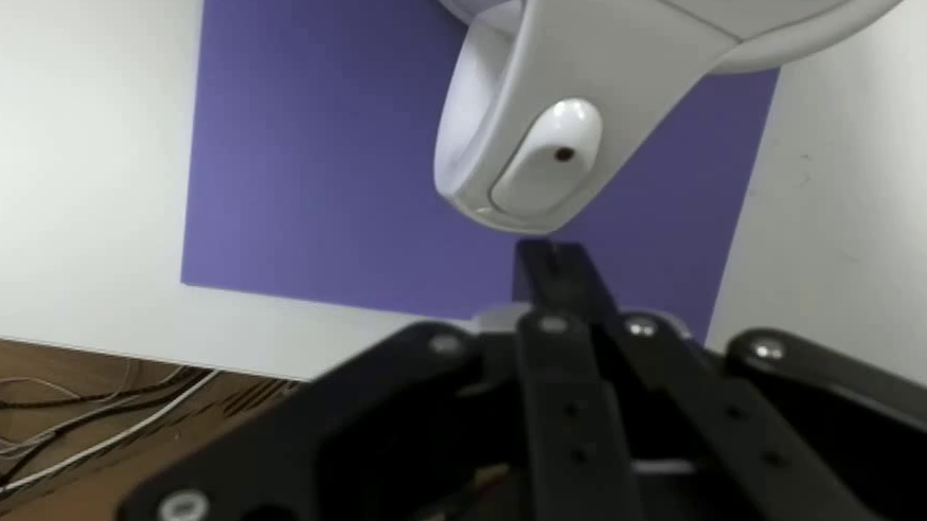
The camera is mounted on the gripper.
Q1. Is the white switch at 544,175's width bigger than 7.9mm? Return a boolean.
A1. True

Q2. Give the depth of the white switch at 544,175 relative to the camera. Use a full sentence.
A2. Along the camera's viewing axis, the white switch at 544,175 is 184mm out.

